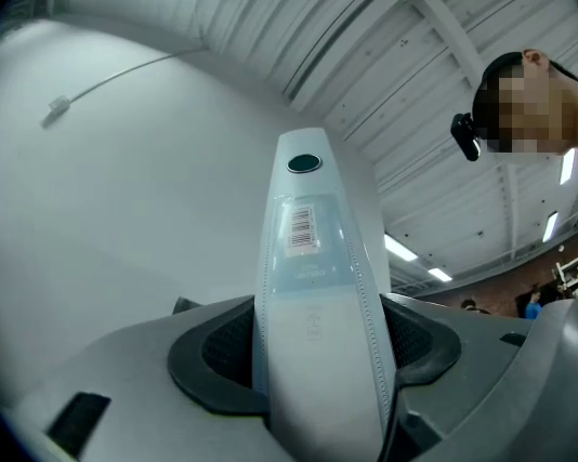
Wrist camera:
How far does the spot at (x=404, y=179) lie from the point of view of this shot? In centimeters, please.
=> 151.5 centimeters
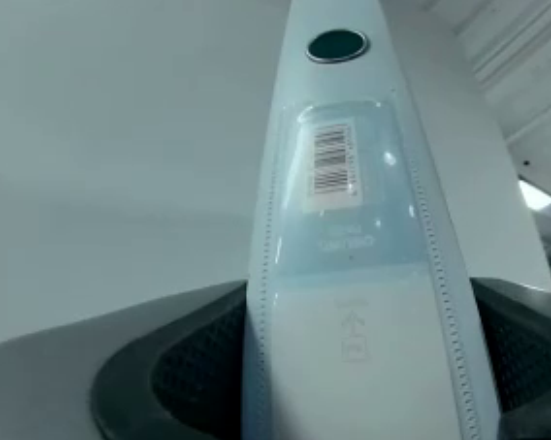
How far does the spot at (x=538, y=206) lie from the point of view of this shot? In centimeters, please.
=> 177.3 centimeters
